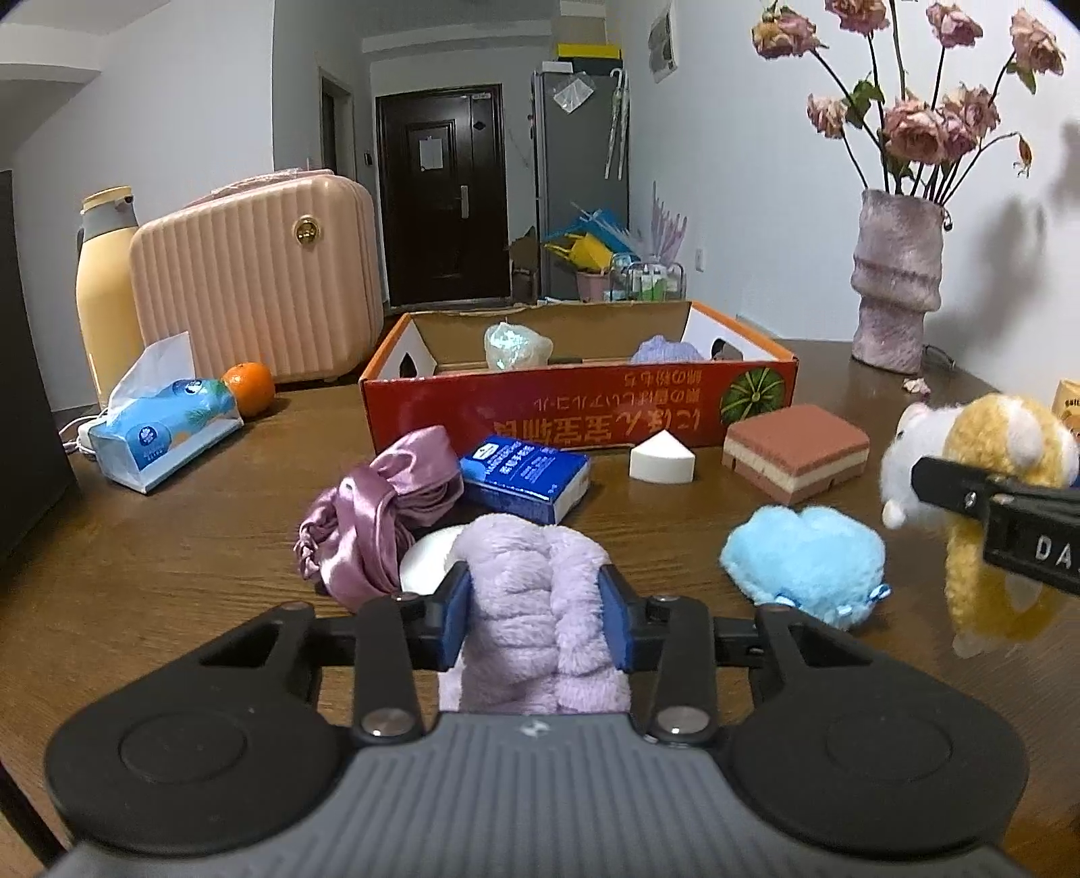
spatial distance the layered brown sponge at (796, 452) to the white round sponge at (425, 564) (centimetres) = 24
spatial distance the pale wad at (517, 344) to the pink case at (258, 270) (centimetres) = 30
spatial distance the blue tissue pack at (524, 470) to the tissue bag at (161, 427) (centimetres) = 31
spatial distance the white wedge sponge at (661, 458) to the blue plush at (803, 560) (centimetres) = 14
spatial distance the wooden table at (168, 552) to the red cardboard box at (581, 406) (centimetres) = 31
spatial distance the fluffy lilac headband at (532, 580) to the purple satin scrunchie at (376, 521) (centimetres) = 10
